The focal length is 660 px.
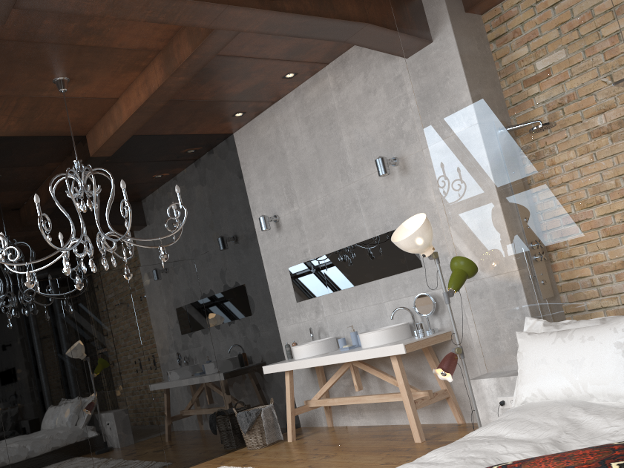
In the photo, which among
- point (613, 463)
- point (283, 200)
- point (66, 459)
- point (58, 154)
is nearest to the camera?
point (613, 463)

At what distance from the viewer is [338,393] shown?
6537mm

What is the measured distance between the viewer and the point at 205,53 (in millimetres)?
4781

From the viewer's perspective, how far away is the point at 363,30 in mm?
4866

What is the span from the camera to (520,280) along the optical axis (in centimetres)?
405

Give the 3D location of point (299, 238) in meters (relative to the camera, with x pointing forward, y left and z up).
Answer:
(6.77, 0.13, -0.05)

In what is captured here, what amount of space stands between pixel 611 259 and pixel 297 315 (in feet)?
12.6

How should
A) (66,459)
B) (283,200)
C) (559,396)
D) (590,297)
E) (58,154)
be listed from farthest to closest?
(283,200) → (58,154) → (66,459) → (590,297) → (559,396)

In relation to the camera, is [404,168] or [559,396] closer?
[559,396]

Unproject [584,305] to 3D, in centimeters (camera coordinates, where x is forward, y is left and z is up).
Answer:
(375, -155, -41)

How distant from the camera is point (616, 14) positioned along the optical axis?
11.3 feet

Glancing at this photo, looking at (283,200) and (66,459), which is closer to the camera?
(66,459)

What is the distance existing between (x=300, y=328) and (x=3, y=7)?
14.2 ft

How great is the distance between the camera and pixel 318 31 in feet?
15.4

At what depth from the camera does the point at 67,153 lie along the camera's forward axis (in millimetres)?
6300

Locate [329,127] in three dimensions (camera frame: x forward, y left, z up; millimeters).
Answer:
(6238, -161, 1000)

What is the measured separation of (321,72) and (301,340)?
9.01 feet

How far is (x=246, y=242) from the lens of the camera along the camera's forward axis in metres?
7.27

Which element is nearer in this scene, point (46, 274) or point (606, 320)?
point (606, 320)

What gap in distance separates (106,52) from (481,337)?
11.1ft

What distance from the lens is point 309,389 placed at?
691 centimetres

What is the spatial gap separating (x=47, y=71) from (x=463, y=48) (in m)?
3.04

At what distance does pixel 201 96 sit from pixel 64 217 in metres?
1.71
